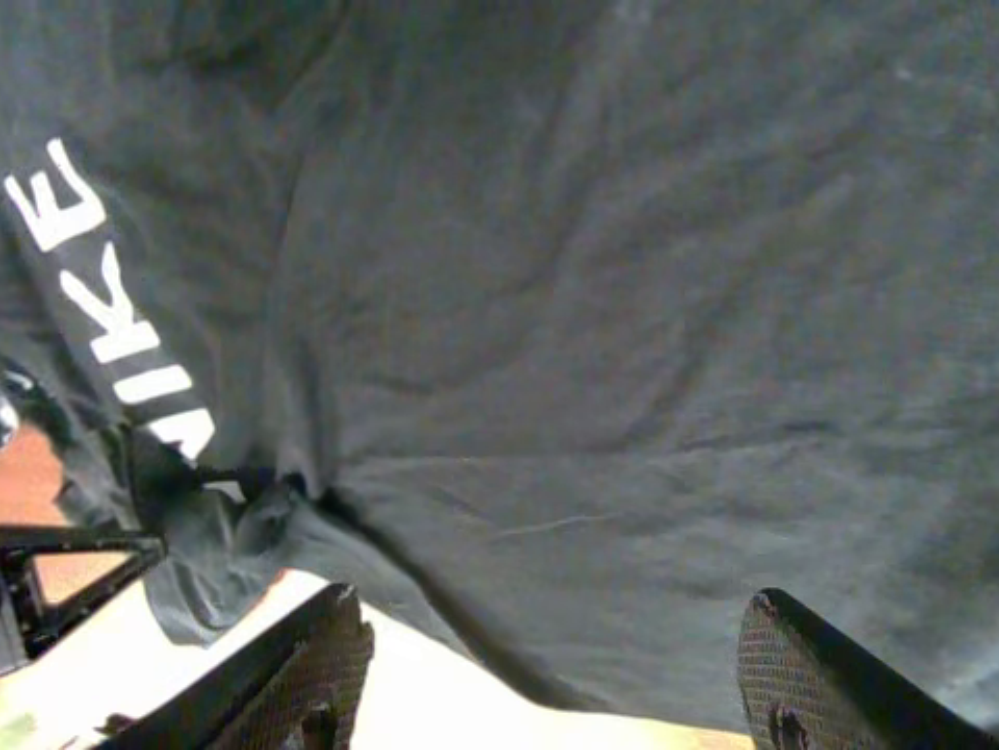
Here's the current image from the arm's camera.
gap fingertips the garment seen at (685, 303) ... 161 mm
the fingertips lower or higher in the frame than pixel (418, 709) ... higher
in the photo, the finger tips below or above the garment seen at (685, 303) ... below
